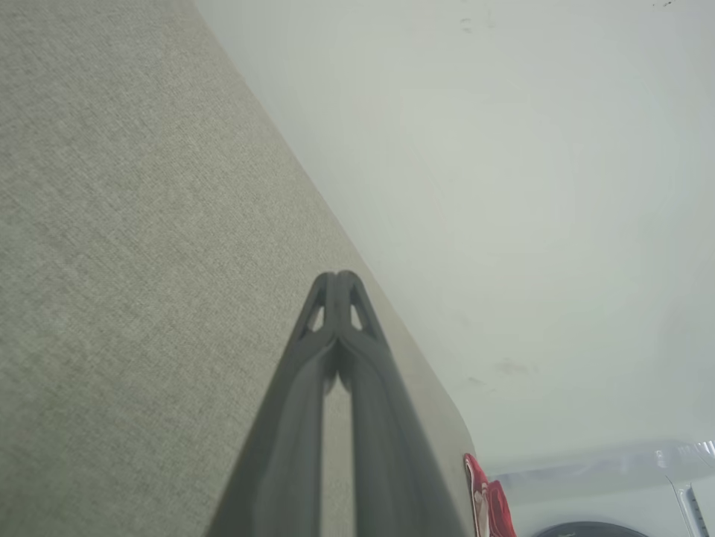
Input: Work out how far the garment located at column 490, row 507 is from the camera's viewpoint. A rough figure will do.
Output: 22 in
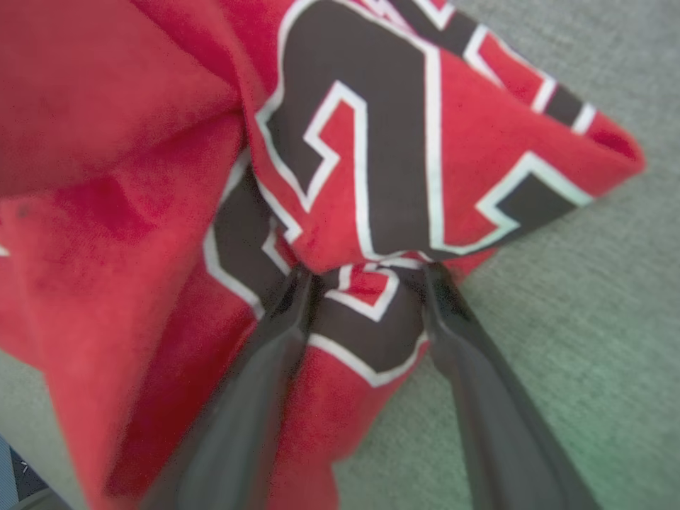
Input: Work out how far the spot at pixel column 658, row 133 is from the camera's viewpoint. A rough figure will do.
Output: 2 in
